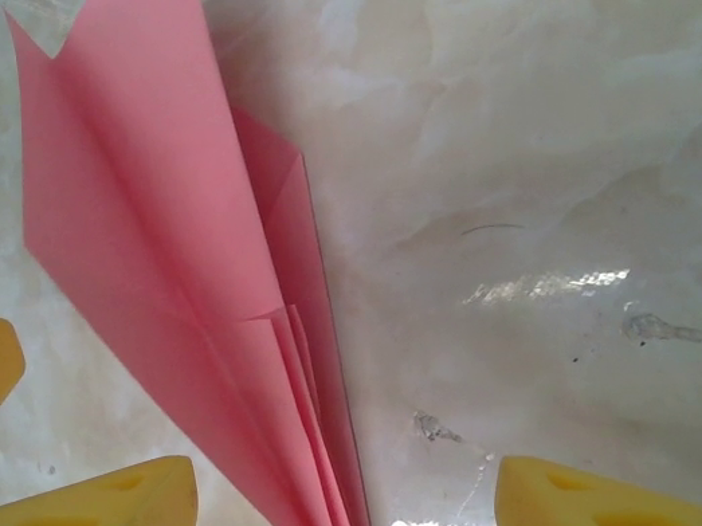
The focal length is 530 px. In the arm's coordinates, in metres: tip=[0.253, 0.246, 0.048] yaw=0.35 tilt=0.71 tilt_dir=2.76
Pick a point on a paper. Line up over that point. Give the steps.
Paper: pixel (169, 216)
Spot straight below the gripper: (435, 427)
Error right in the image: about -0.081 m
Error up in the image: about 0.055 m
Image right, in the arm's axes = (cos(yaw), sin(yaw)) = (cos(0.35), sin(0.35)) = (0.939, 0.343)
Image up, in the arm's axes = (-sin(yaw), cos(yaw)) = (-0.343, 0.939)
Move = error right * image right + error up * image up = -0.081 * (0.939, 0.343) + 0.055 * (-0.343, 0.939) = (-0.095, 0.024) m
Goal = tip + move = (0.253, 0.246) + (-0.095, 0.024) = (0.158, 0.270) m
Length of the move = sqrt((-0.095)^2 + 0.024^2) = 0.098 m
Lined up before moving (within 0.02 m)? 0.098 >= 0.02, so no
